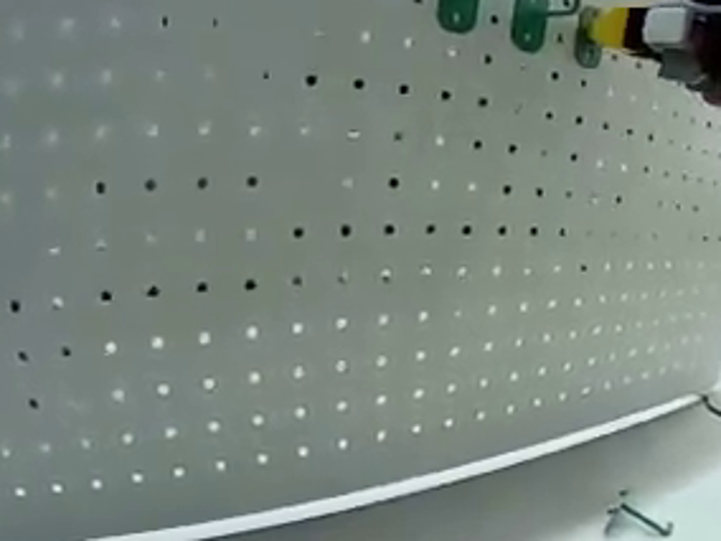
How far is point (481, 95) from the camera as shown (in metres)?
0.296

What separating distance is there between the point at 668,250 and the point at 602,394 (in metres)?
0.136

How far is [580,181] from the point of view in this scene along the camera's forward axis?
1.114 feet

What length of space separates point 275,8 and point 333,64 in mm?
43

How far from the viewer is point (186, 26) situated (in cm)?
23.2

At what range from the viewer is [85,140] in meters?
0.229

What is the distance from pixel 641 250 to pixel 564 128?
5.15 inches

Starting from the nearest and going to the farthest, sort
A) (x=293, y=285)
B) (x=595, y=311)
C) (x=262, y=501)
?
(x=293, y=285) < (x=262, y=501) < (x=595, y=311)

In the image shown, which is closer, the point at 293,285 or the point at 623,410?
the point at 293,285

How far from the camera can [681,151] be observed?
1.212 ft

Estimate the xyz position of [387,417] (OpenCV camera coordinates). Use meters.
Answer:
(0.015, 0.092, 0.330)

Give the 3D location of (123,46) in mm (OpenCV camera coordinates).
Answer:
(-120, -105, 224)

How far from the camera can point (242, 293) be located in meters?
0.277

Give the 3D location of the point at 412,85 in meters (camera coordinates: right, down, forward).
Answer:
(0.024, -0.100, 0.280)

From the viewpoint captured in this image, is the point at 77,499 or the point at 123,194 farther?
the point at 77,499

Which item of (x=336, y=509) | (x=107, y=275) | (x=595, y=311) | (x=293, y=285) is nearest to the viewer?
(x=107, y=275)

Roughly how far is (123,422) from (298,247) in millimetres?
136

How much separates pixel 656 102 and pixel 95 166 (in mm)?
371

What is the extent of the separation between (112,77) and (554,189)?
27.2cm

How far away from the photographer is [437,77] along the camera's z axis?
11.17 inches

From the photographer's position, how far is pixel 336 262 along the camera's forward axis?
11.53 inches

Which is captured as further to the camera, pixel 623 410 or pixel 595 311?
pixel 623 410

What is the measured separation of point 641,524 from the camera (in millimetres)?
298
